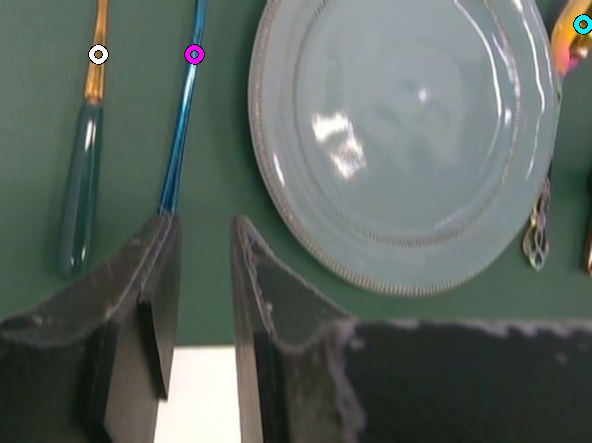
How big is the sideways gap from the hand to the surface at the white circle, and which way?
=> Left: 5.4 cm.
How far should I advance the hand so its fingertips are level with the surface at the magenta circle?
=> 12.4 cm.
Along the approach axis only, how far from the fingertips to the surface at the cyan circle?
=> 22.0 cm.
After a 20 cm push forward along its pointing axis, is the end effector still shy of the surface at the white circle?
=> Nope.
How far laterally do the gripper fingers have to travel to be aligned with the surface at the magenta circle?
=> Left: 1.1 cm.
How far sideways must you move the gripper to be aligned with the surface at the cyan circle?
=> Right: 25.1 cm.
